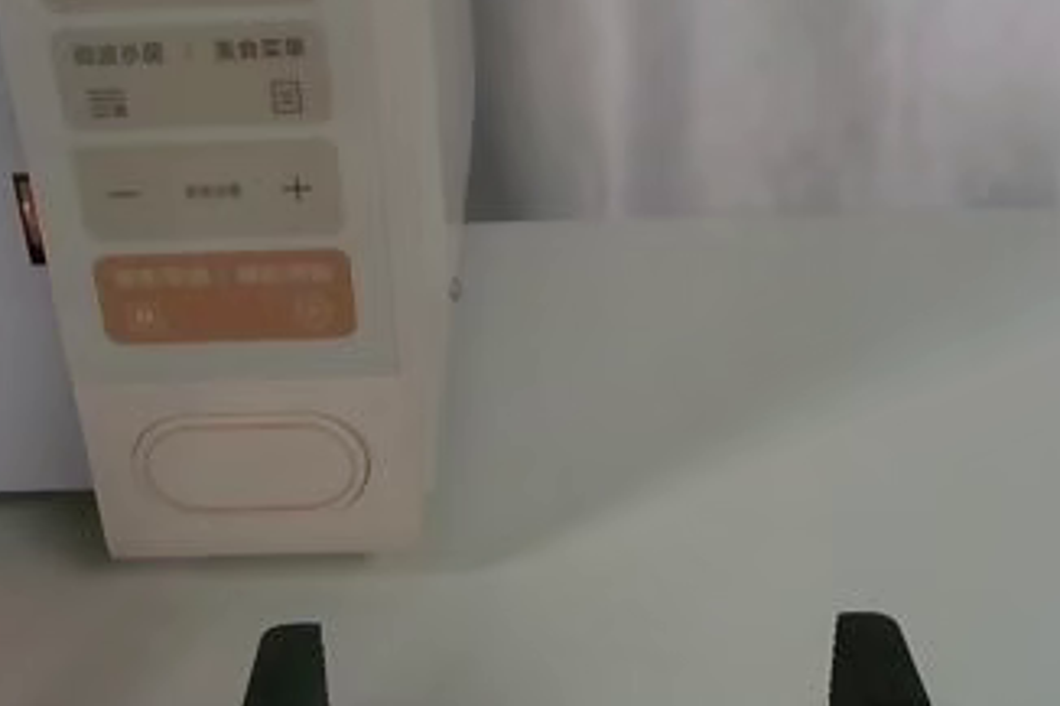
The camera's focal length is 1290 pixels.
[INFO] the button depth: 31 centimetres
